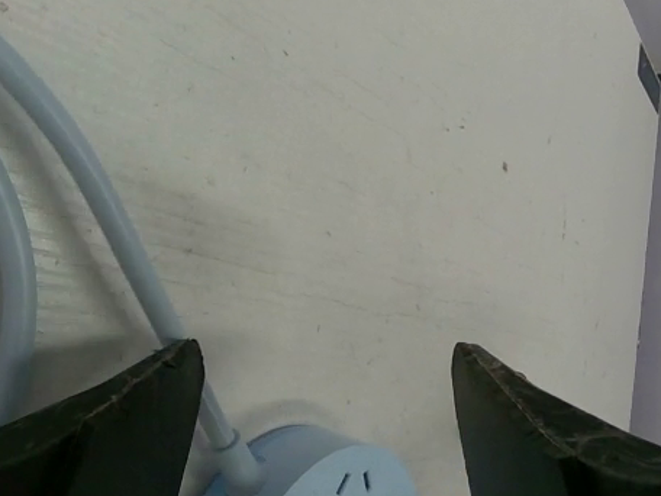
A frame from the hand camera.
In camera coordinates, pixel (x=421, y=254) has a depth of 270 millimetres.
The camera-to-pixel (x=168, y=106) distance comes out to 167 millimetres.
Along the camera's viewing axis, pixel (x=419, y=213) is 269 millimetres out.
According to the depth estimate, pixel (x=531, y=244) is 373 millimetres from the camera.
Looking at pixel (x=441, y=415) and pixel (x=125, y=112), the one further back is pixel (x=441, y=415).
